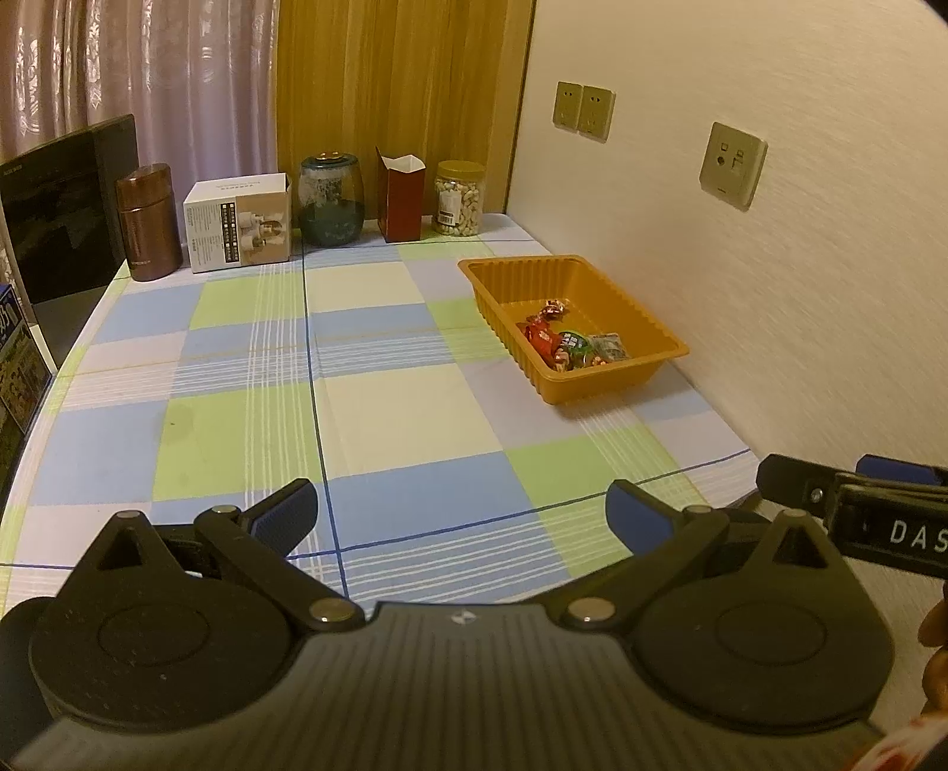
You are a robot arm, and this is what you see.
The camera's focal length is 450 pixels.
Query: Is the measured width of the nut jar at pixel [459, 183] above 50 mm? Reply YES or NO.
Result: YES.
Query: Given that the orange plastic tray at pixel [511, 287] won't move, must the white box at pixel [235, 220] go left or right to reach it?
Result: Right.
Query: In image coordinates, is the orange plastic tray at pixel [511, 287] located right or left of the brown flask?
Result: Right.
Query: Which side of the image would the white box at pixel [235, 220] move toward on its way to the nut jar, the left or the right?
Result: Right.
